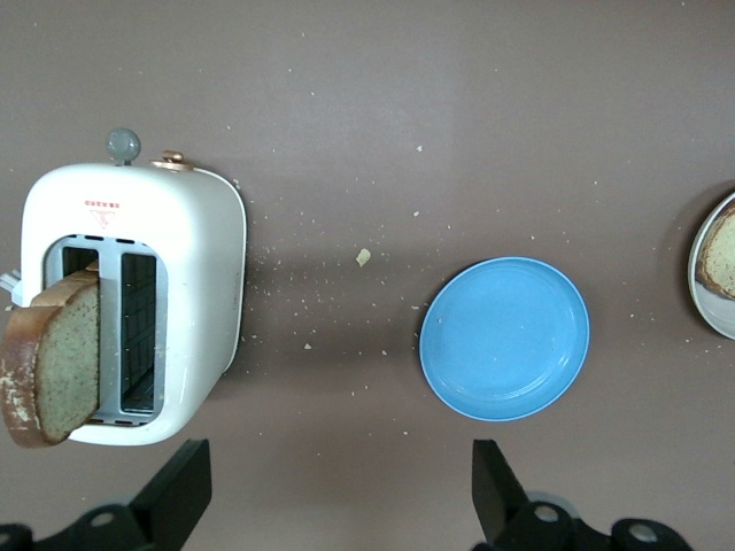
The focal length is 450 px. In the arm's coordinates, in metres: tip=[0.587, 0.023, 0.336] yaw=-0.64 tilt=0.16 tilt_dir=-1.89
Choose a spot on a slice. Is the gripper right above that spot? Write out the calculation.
Slice: at (49, 352)
Spot straight below the gripper: (345, 262)
Error right in the picture ≈ -0.185 m
Error up in the picture ≈ -0.006 m
Picture right, in the arm's axes = (cos(yaw), sin(yaw)) = (cos(-0.64), sin(-0.64)) = (0.802, -0.597)
Picture up, in the arm's axes = (-sin(yaw), cos(yaw)) = (0.597, 0.802)
Move = error right · picture right + error up · picture up = -0.185 · (0.802, -0.597) + (-0.006) · (0.597, 0.802) = (-0.152, 0.106) m
Goal = tip + move = (0.587, 0.023) + (-0.152, 0.106) = (0.435, 0.129) m
Length of the move = √((-0.152)² + 0.106²) = 0.185 m
Lined up (within 0.02 m)? 0.185 ≥ 0.02, so no
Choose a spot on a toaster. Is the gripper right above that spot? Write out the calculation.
Toaster: at (162, 226)
Spot straight below the gripper: (345, 262)
Error right in the picture ≈ -0.129 m
Error up in the picture ≈ 0.065 m
Picture right, in the arm's axes = (cos(yaw), sin(yaw)) = (cos(-0.64), sin(-0.64)) = (0.802, -0.597)
Picture up, in the arm's axes = (-sin(yaw), cos(yaw)) = (0.597, 0.802)
Move = error right · picture right + error up · picture up = -0.129 · (0.802, -0.597) + 0.065 · (0.597, 0.802) = (-0.065, 0.129) m
Goal = tip + move = (0.587, 0.023) + (-0.065, 0.129) = (0.522, 0.152) m
Length of the move = √((-0.065)² + 0.129²) = 0.144 m
Lined up (within 0.02 m)? 0.144 ≥ 0.02, so no
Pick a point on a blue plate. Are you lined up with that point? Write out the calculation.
Blue plate: at (503, 343)
Spot straight below the gripper: (345, 262)
Error right in the picture ≈ 0.184 m
Error up in the picture ≈ -0.103 m
Picture right, in the arm's axes = (cos(yaw), sin(yaw)) = (cos(-0.64), sin(-0.64)) = (0.802, -0.597)
Picture up, in the arm's axes = (-sin(yaw), cos(yaw)) = (0.597, 0.802)
Move = error right · picture right + error up · picture up = 0.184 · (0.802, -0.597) + (-0.103) · (0.597, 0.802) = (0.086, -0.192) m
Goal = tip + move = (0.587, 0.023) + (0.086, -0.192) = (0.673, -0.169) m
Length of the move = √(0.086² + (-0.192)²) = 0.210 m
Lined up (within 0.02 m)? 0.210 ≥ 0.02, so no
